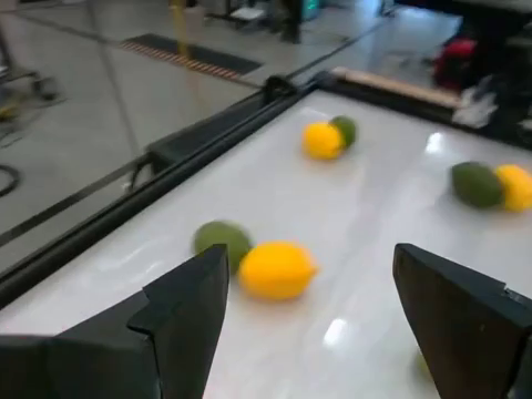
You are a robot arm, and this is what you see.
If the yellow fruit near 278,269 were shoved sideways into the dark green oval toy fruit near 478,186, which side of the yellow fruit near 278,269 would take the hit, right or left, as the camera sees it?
right

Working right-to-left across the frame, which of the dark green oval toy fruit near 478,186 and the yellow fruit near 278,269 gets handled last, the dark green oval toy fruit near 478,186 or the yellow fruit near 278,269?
the yellow fruit

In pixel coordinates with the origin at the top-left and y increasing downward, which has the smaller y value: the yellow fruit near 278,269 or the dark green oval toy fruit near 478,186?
the dark green oval toy fruit

